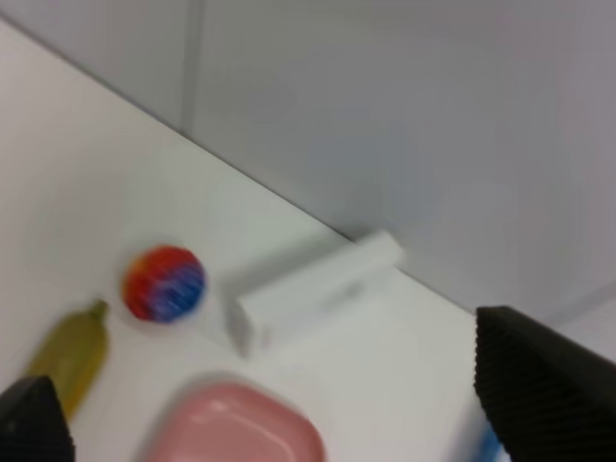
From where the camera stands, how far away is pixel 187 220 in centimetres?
53.2

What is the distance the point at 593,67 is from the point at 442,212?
17.5 cm

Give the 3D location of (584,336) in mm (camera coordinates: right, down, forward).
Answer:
(231, 88, 498)

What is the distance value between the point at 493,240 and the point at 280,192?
0.690 feet

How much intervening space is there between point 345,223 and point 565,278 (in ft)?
0.65

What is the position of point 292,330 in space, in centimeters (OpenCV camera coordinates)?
(-1.3, 8.3, 49.1)

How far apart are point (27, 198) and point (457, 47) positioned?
0.36 meters

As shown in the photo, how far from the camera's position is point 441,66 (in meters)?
0.39

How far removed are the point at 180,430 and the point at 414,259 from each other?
0.824 feet

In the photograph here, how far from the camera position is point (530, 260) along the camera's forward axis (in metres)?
0.47

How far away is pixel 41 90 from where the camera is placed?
1.868 ft

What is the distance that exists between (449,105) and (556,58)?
0.258ft

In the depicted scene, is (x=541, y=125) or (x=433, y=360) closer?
(x=541, y=125)

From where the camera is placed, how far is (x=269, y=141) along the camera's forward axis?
1.764 ft

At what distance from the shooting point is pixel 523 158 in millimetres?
403

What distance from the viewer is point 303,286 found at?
47.4 cm

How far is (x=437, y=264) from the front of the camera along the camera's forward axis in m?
0.53

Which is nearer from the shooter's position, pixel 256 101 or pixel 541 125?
pixel 541 125

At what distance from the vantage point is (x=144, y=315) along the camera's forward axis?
0.46 metres

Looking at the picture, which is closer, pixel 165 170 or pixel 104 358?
pixel 104 358

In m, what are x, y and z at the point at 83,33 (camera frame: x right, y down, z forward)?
(-0.216, -0.190, 0.576)
